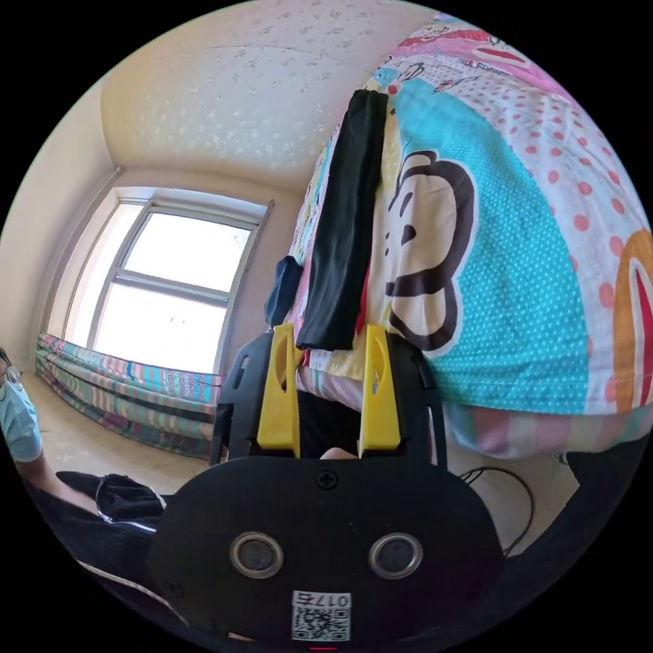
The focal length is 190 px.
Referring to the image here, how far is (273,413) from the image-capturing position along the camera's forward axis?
0.07 meters

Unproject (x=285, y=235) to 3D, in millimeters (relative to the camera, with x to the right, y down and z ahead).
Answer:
(-327, -782, 1395)

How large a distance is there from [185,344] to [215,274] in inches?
23.49

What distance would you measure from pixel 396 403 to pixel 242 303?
1.36 m

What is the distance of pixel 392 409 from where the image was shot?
6.9cm

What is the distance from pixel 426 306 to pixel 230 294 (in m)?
1.46

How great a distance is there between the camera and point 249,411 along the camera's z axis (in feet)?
0.22

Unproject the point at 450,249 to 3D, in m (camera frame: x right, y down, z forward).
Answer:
(0.070, -0.047, 0.088)

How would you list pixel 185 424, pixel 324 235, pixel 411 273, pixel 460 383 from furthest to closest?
pixel 185 424
pixel 324 235
pixel 411 273
pixel 460 383

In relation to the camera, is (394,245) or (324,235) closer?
(394,245)

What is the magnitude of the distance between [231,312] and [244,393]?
4.295 ft

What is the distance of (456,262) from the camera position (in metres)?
0.08

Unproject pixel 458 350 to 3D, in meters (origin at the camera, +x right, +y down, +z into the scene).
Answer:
(0.063, 0.008, 0.078)

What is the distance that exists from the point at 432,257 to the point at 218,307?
4.946 ft

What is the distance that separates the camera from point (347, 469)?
4.7 centimetres

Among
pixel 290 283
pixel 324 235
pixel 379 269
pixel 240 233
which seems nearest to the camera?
pixel 379 269

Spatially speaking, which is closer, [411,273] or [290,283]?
[411,273]

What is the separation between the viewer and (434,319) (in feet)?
0.30

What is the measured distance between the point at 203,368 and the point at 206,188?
4.975 ft

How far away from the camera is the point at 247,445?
58mm

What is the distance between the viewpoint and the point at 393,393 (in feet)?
0.25

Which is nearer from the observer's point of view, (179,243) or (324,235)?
(324,235)

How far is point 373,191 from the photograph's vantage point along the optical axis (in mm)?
201
